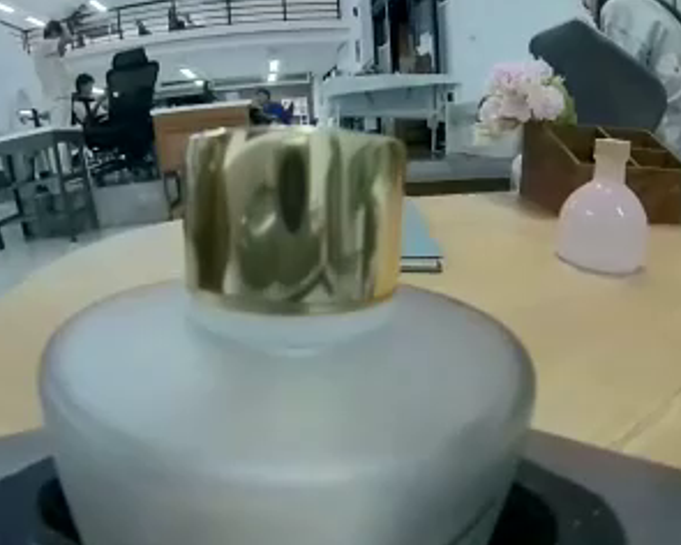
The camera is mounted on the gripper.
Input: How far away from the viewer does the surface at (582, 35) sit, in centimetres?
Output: about 58 cm
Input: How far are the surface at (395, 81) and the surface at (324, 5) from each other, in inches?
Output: about 224 in
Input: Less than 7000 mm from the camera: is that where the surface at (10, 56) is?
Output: yes
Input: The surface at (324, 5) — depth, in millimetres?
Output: about 6481 mm
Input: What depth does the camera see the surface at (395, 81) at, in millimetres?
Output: about 2802 mm
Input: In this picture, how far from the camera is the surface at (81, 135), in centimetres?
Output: about 194 cm
